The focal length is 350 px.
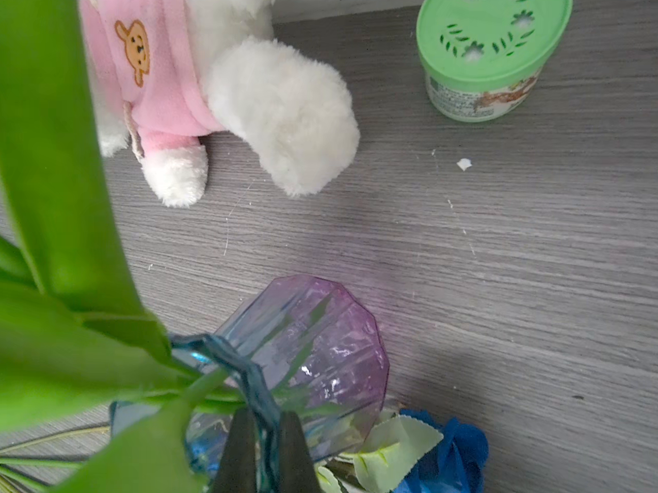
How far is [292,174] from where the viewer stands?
7.68 inches

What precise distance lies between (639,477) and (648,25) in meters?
0.219

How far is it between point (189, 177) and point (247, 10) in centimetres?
12.3

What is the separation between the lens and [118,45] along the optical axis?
0.222 m

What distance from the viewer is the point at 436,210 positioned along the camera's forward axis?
0.763 ft

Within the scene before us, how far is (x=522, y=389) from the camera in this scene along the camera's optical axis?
20.7cm

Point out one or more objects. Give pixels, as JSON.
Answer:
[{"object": "vase", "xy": [318, 347]}]

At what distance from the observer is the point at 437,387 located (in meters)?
0.220

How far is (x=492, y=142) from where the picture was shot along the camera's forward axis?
0.743 feet

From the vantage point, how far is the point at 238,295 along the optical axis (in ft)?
0.890

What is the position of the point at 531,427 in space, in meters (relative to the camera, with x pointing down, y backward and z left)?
(0.090, -0.204, -0.106)

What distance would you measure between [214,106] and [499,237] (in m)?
0.195

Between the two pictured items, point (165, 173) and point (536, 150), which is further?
point (165, 173)

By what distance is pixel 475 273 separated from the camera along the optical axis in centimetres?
22.1

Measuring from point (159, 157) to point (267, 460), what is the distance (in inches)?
9.42

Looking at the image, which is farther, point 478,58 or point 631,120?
point 631,120

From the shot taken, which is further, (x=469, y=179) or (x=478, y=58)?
(x=469, y=179)

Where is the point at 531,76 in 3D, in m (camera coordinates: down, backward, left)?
(-0.084, -0.193, -0.104)
